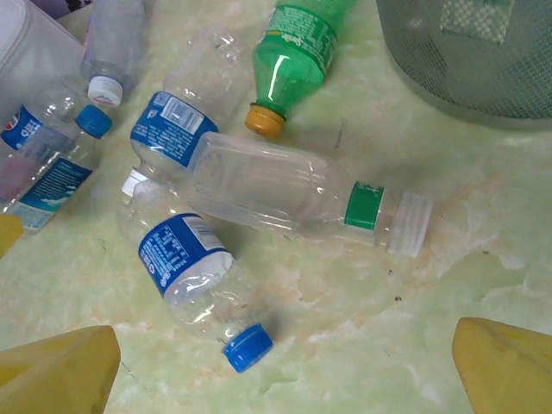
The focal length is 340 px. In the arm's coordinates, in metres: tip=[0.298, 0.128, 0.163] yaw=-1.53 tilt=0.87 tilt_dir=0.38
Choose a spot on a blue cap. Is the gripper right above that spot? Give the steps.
Blue cap: at (244, 351)
Where the gripper would land: (368, 336)
Gap right in the picture: about -0.072 m
Gap up in the picture: about -0.007 m
Picture right, in the arm's axes = (cos(yaw), sin(yaw)) = (cos(-1.53), sin(-1.53)) = (0.041, -0.999)
Picture up, in the arm's axes = (-sin(yaw), cos(yaw)) = (0.999, 0.041)
Move = gap right * picture right + gap up * picture up = -0.072 * (0.041, -0.999) + (-0.007) * (0.999, 0.041) = (-0.010, 0.072) m
New position = tip + move = (0.298, 0.128) + (-0.010, 0.072) = (0.288, 0.200) m
Length of the move = sqrt((-0.010)^2 + 0.072^2) = 0.073 m
Lined up (within 0.02 m)? 0.073 >= 0.02, so no
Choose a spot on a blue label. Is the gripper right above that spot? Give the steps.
Blue label: at (171, 125)
Where the gripper would land: (368, 336)
Gap right in the picture: about -0.124 m
Gap up in the picture: about 0.158 m
Picture right, in the arm's axes = (cos(yaw), sin(yaw)) = (cos(-1.53), sin(-1.53)) = (0.041, -0.999)
Picture up, in the arm's axes = (-sin(yaw), cos(yaw)) = (0.999, 0.041)
Move = gap right * picture right + gap up * picture up = -0.124 * (0.041, -0.999) + 0.158 * (0.999, 0.041) = (0.153, 0.130) m
New position = tip + move = (0.298, 0.128) + (0.153, 0.130) = (0.451, 0.258) m
Length of the move = sqrt(0.153^2 + 0.130^2) = 0.201 m
Lined up (within 0.02 m)? 0.201 >= 0.02, so no
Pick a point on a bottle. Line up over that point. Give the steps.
Bottle: at (296, 47)
Where the gripper would land: (368, 336)
Gap right in the picture: about -0.020 m
Gap up in the picture: about 0.202 m
Picture right, in the arm's axes = (cos(yaw), sin(yaw)) = (cos(-1.53), sin(-1.53)) = (0.041, -0.999)
Picture up, in the arm's axes = (-sin(yaw), cos(yaw)) = (0.999, 0.041)
Move = gap right * picture right + gap up * picture up = -0.020 * (0.041, -0.999) + 0.202 * (0.999, 0.041) = (0.201, 0.028) m
New position = tip + move = (0.298, 0.128) + (0.201, 0.028) = (0.499, 0.156) m
Length of the move = sqrt(0.201^2 + 0.028^2) = 0.203 m
Lined up to begin with (within 0.02 m)? 0.203 >= 0.02, so no
